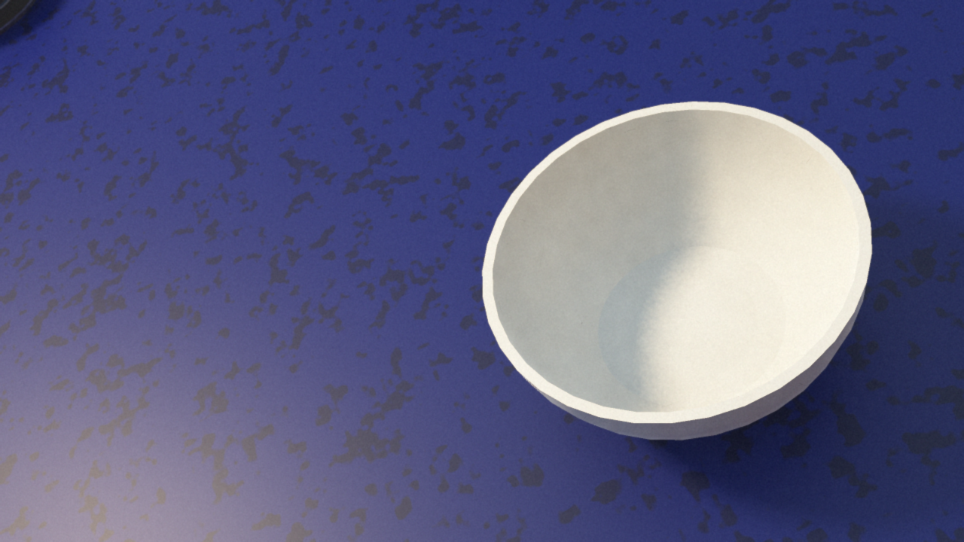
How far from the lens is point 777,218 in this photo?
320mm

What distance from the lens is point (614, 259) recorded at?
339 mm

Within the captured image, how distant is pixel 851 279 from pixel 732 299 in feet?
0.149

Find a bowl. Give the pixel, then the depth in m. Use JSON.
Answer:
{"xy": [678, 269], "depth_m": 0.335}

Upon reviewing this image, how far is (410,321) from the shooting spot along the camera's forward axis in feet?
1.188

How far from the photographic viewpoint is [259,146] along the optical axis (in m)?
0.436

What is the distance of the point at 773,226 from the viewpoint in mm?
322

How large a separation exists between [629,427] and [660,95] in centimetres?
15.4

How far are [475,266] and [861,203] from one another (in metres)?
0.133

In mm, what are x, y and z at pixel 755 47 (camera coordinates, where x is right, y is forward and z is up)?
(96, 382, 79)

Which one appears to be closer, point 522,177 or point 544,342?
point 544,342

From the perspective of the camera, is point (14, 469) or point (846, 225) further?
point (14, 469)

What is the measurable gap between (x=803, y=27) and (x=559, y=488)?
0.615ft

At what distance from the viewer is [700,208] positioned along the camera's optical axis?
33.5 centimetres

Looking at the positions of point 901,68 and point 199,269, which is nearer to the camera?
point 901,68

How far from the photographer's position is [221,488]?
0.348 m

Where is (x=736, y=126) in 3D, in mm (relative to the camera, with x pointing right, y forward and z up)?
(74, 314, 42)

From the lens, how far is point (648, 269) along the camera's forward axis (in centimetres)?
33.8
